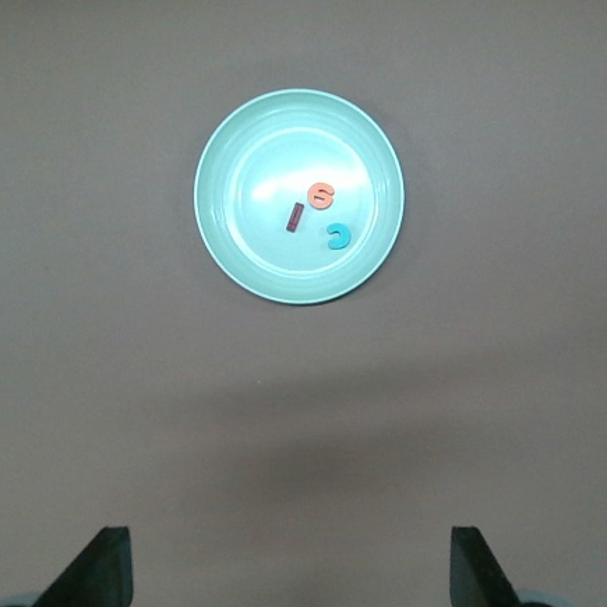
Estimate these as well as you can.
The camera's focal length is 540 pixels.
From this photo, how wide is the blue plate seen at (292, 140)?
196 millimetres

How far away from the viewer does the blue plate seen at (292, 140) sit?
515 millimetres

